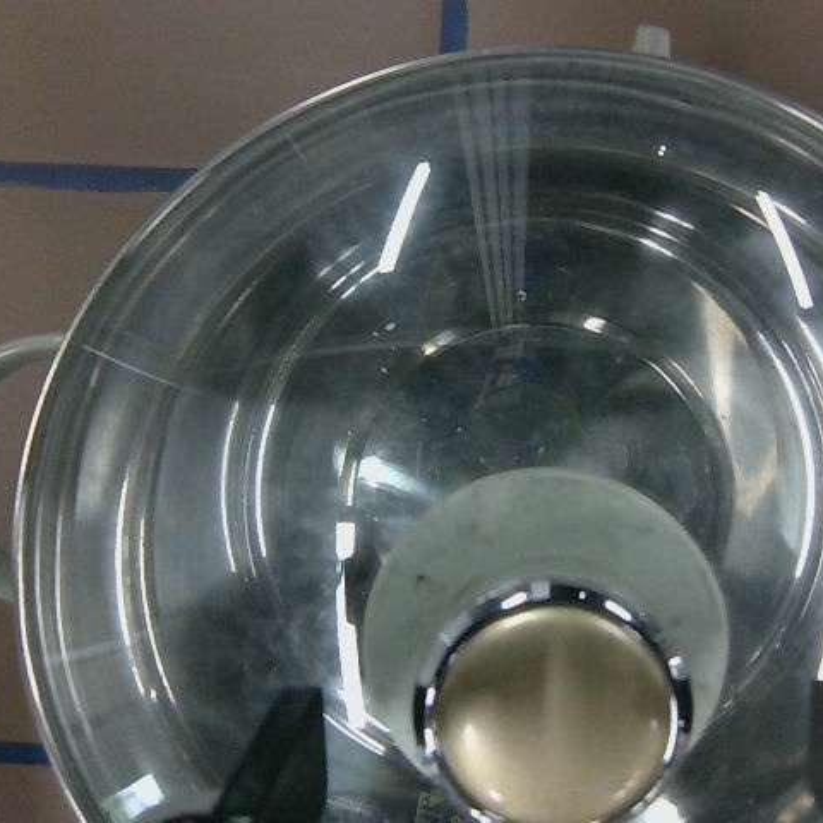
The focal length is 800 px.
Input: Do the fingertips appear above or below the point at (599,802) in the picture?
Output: The fingertips appear above the point at (599,802) in the picture.
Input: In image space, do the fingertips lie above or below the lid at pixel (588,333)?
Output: The fingertips appear below the lid at pixel (588,333) in the picture.
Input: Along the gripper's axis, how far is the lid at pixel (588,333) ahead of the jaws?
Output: Estimated 11.1 cm.
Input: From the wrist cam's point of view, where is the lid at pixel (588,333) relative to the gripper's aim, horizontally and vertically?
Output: 1.6 cm to the right and 7.2 cm up, roughly.
